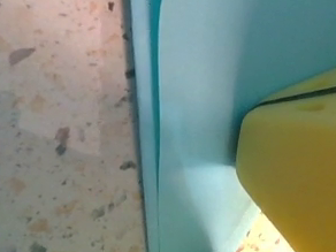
So how far away from us is point (x=109, y=68) in this picture? 2.8 inches.
Depth of point (x=145, y=6) from the viewer? 2.8 inches or so.
Which object, point (x=298, y=76) or point (x=76, y=48), has more distance to the camera? Point (x=298, y=76).
Quick sanity check: point (x=124, y=151) more than 6 inches out from the camera? Nope
